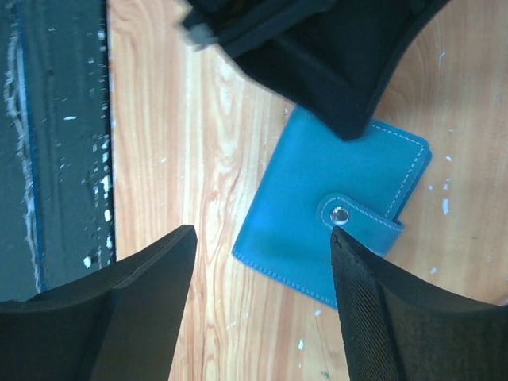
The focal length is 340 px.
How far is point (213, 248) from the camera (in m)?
0.226
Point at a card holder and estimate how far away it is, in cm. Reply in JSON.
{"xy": [338, 182], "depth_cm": 17.9}
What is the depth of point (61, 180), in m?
0.243
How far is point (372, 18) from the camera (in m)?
0.108
